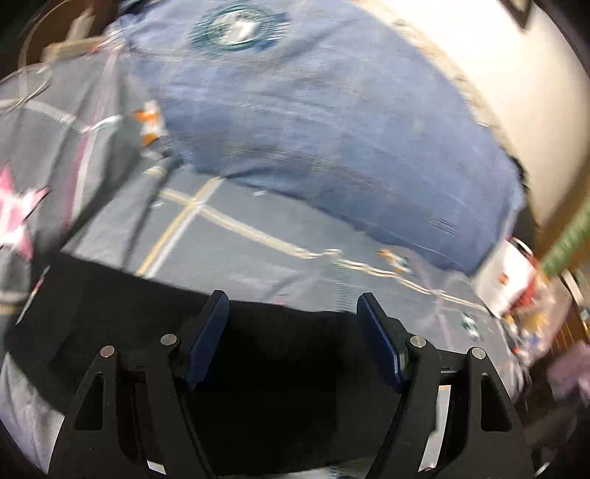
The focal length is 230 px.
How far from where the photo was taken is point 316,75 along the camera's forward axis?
0.29 metres

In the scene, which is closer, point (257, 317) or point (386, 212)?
point (257, 317)

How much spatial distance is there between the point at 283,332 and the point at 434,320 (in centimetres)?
28.7

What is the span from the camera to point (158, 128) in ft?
0.91

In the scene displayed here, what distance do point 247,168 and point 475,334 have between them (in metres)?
0.58

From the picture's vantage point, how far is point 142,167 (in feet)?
0.83

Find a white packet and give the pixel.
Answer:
(509, 280)

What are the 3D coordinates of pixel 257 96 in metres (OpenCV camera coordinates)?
(-0.054, -0.223, 0.298)

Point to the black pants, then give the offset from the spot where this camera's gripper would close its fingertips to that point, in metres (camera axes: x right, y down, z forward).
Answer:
[110,301], offset (-0.131, 0.009, -0.011)

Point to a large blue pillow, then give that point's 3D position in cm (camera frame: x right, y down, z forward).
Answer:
(331, 129), at (6.5, -18.6, 34.1)

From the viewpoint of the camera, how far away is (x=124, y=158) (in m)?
0.20

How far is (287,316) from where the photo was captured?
18.3 centimetres

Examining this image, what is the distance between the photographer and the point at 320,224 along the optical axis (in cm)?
36.4

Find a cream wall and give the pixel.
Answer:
(479, 55)

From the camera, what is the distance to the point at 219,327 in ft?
0.31

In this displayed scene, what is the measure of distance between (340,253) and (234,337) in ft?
0.69

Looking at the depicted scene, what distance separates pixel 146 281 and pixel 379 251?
375mm

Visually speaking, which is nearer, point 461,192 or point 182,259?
point 182,259

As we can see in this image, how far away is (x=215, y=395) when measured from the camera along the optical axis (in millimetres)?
114

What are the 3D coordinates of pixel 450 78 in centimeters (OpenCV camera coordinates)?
(38.4, -39.5, 34.1)

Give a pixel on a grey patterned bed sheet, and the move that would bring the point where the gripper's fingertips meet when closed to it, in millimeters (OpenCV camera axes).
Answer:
(239, 254), offset (-57, -21, 112)

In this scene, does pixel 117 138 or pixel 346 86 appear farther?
pixel 346 86
